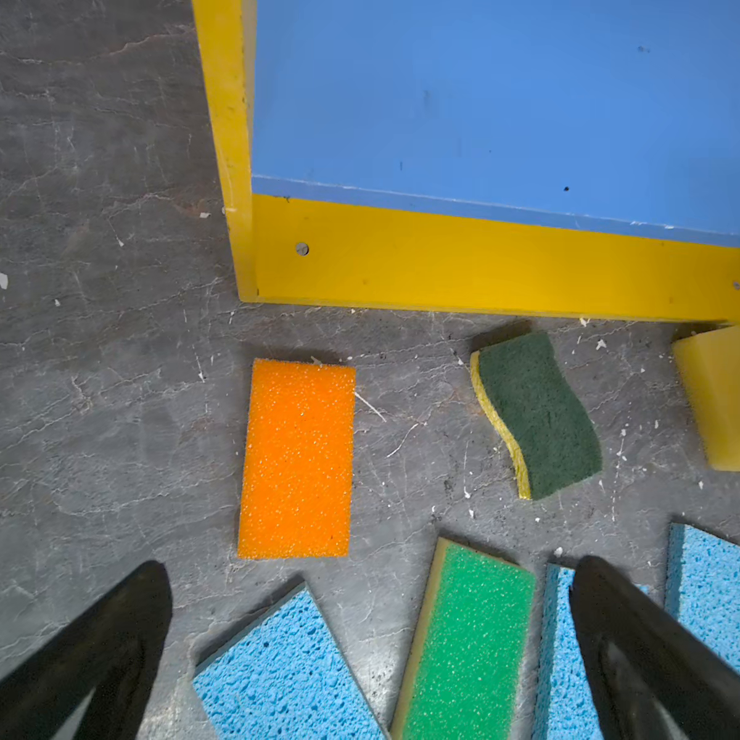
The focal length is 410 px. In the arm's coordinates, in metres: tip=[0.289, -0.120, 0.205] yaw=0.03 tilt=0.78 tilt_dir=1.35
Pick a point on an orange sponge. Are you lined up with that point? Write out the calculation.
Orange sponge: pixel (298, 457)
Spot straight below the gripper: (306, 521)
Error right in the picture ~ -0.007 m
Error up in the picture ~ 0.036 m
Picture right, in the arm's axes = (cos(yaw), sin(yaw)) = (cos(0.03), sin(0.03)) = (1.000, 0.030)
Picture up, in the arm's axes = (-sin(yaw), cos(yaw)) = (-0.030, 1.000)
Move = error right * picture right + error up * picture up = -0.007 * (1.000, 0.030) + 0.036 * (-0.030, 1.000) = (-0.008, 0.036) m
Target = tip + move = (0.289, -0.120) + (-0.008, 0.036) = (0.281, -0.084) m
Length of the move = sqrt((-0.008)**2 + 0.036**2) = 0.037 m
Lined up (within 0.02 m)? 0.037 >= 0.02, so no
